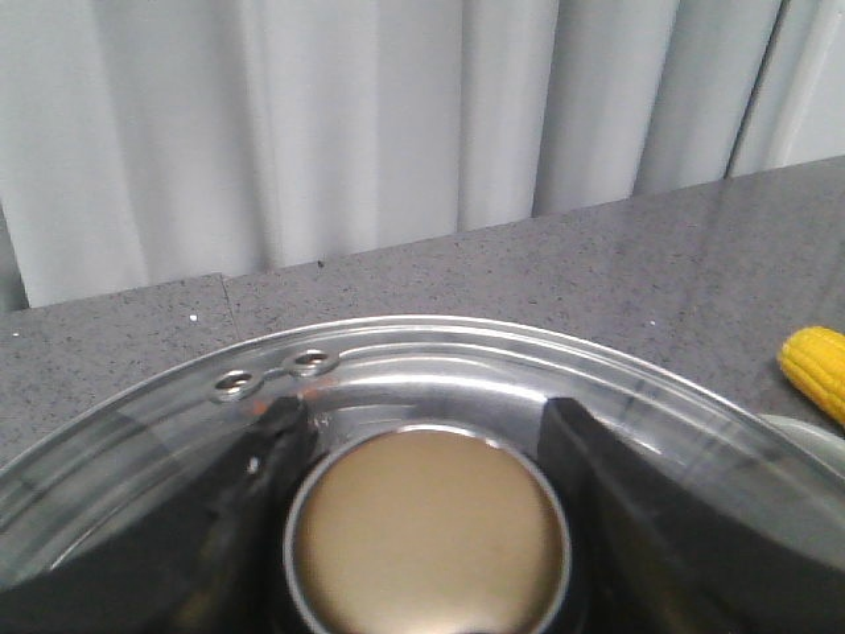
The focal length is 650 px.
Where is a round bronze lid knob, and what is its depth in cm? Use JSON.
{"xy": [428, 534], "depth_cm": 8.5}
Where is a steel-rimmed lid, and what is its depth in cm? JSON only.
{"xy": [436, 363], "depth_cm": 21.8}
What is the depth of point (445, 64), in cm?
47.3
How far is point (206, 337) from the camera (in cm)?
43.3
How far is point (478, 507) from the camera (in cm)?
8.8
